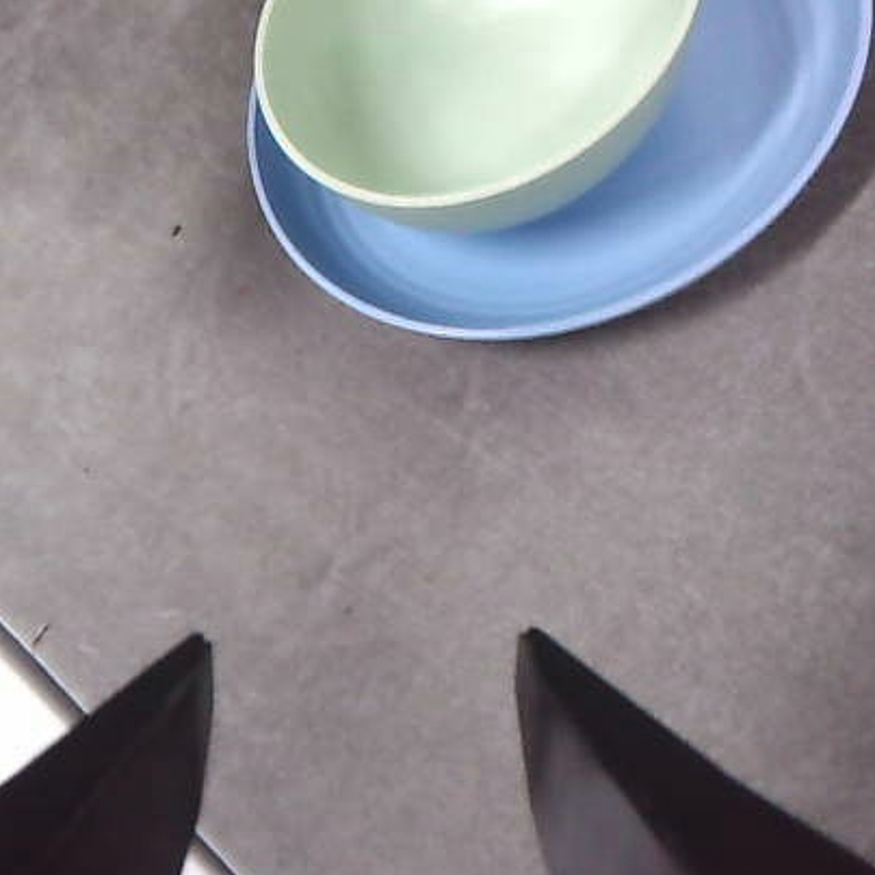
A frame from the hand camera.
**alignment move for the bowl @ (484, 44)?**
Right by 4.4 cm, then up by 7.4 cm.

**Must the end effector translate rightward to align with the plate @ (733, 174)?**
Yes.

**What is the up/down distance the TCP must travel in the tool frame to align with the plate @ (733, 174)?**
Up by 3.7 cm.

